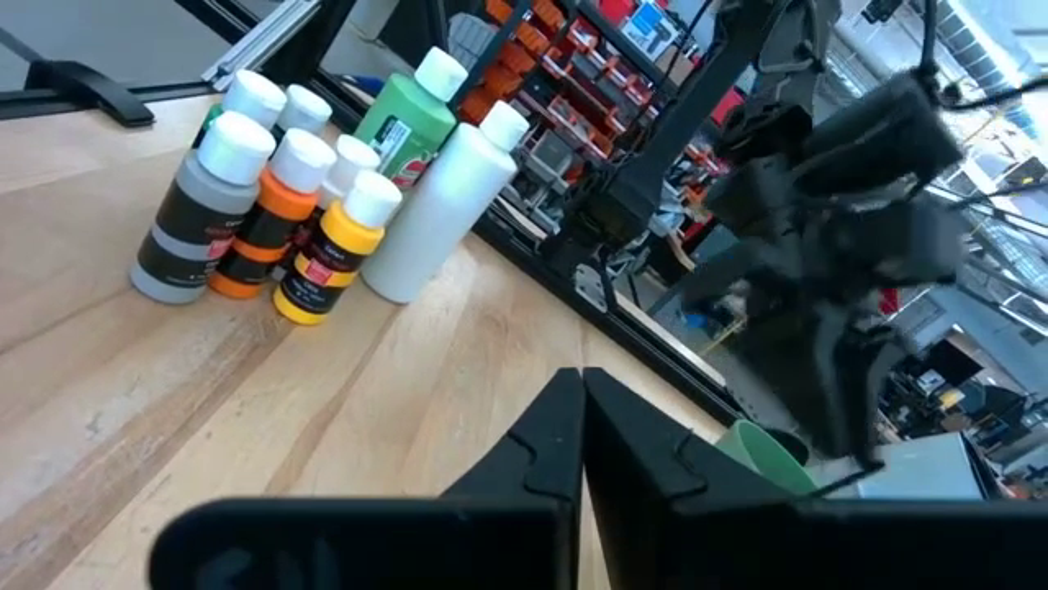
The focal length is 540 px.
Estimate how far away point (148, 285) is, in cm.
26.0
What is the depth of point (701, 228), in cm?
216.1
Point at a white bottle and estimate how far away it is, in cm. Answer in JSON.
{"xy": [460, 186], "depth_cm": 35.8}
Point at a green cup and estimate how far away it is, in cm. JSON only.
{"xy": [773, 461], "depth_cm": 35.2}
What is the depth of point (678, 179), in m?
2.074
